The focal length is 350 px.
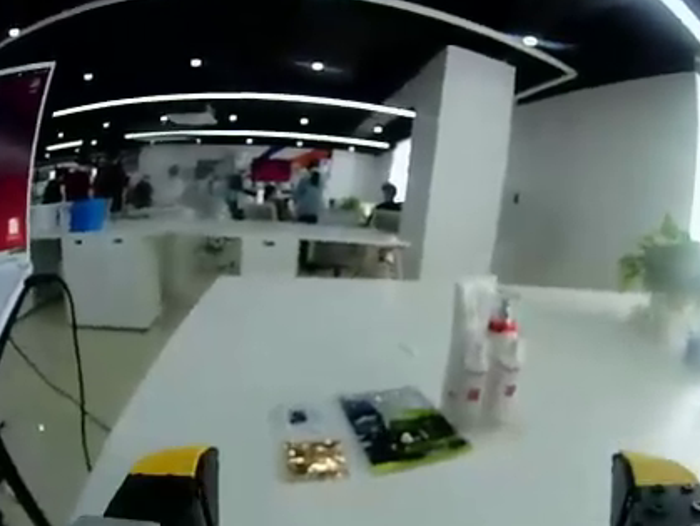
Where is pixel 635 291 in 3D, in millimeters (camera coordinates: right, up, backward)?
(952, -78, -903)

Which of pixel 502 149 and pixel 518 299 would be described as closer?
pixel 518 299

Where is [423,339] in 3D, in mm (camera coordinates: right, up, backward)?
(144, -152, -676)

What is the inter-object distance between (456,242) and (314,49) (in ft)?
8.380

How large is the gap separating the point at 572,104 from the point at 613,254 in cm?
157.9

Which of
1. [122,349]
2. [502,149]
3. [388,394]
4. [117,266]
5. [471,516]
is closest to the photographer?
[471,516]

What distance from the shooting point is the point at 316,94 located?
4608 millimetres

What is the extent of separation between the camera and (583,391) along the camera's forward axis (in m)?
0.455

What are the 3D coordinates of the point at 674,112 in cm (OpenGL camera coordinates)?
(233.8, 125.5, -164.0)

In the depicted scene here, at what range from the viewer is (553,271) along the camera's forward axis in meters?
2.853

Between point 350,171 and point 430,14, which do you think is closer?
point 430,14

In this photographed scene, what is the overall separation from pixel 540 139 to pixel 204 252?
13.776ft

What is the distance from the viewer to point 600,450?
0.304m

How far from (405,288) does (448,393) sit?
0.730 metres

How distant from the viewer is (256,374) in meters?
0.499

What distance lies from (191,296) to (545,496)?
11.241ft

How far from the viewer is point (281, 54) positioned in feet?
11.297

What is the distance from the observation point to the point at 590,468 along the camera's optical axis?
27.7 centimetres

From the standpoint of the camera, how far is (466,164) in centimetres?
275.0

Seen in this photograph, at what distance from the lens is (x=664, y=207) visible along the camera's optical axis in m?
1.785

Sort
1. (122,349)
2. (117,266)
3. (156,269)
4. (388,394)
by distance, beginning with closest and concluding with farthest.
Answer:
(388,394), (122,349), (117,266), (156,269)

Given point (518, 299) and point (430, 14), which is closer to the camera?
point (518, 299)

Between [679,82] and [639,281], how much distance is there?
222.5cm
